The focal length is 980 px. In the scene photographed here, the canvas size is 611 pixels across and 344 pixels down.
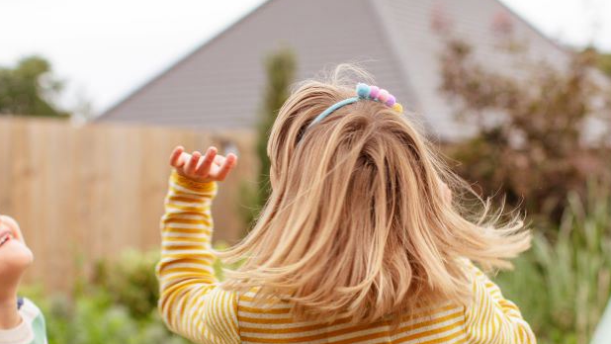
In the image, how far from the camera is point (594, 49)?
26.9 feet

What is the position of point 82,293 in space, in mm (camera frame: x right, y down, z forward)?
(-1680, 915, 7415)

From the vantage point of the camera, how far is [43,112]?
121 feet

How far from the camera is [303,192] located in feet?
5.23

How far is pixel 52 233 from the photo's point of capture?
8101 millimetres

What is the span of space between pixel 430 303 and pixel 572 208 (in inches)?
234

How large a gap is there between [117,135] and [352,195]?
7078 millimetres

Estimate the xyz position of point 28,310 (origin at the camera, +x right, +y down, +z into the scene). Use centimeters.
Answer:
(-59, 30, 209)

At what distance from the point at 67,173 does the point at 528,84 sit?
393 centimetres

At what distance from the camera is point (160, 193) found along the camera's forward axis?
869cm

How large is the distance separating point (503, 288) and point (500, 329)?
4.49m

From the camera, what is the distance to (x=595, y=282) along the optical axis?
618cm

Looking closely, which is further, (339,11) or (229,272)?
(339,11)

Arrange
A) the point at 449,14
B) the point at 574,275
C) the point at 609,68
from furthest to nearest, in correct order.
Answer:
the point at 609,68 > the point at 449,14 > the point at 574,275

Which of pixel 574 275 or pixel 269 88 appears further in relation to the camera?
pixel 269 88

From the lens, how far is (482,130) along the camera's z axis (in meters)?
8.16

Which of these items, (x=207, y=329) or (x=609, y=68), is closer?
(x=207, y=329)

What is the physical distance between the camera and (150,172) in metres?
8.58

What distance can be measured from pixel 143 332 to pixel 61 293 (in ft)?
7.47

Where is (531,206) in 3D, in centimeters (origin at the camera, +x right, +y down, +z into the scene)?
(178, 27, 768)

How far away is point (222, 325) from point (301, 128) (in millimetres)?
362

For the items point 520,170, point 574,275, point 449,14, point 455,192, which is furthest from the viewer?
point 449,14

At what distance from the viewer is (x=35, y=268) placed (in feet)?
26.3
